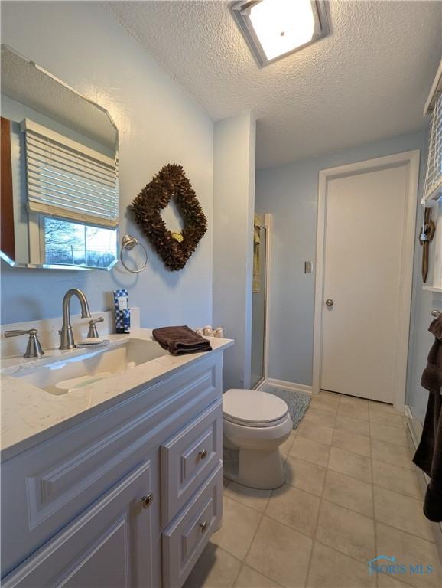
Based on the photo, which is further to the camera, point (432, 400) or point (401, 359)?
point (401, 359)

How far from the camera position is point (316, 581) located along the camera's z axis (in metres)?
0.95

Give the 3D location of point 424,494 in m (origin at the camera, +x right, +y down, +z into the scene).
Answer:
(1.09, 1.08, 1.30)

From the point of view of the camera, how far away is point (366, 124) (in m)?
1.84

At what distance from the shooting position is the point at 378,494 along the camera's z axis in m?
1.33

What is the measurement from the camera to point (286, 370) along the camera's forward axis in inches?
101

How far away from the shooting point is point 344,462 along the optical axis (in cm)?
156

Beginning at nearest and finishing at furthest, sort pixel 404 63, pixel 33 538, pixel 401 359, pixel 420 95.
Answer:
pixel 33 538
pixel 404 63
pixel 420 95
pixel 401 359

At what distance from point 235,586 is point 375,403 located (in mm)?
1915

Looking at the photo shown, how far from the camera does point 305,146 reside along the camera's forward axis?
7.05 ft

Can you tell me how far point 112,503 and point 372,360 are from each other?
7.80 feet

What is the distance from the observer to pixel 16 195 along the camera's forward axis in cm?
83

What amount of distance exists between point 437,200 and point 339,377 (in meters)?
1.68

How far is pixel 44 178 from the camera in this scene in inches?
35.1

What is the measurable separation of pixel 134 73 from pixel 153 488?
1.77 m

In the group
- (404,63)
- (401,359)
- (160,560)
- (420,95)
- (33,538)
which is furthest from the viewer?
(401,359)

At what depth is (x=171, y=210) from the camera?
1489 millimetres

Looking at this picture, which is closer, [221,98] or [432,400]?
[432,400]

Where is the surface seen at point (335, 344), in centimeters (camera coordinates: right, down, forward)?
(112, 50, 238)

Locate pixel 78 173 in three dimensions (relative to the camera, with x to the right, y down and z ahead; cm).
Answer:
(-59, -50, 101)

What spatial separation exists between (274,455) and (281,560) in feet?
1.36

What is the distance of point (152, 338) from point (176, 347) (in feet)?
0.84

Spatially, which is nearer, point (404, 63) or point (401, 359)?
point (404, 63)
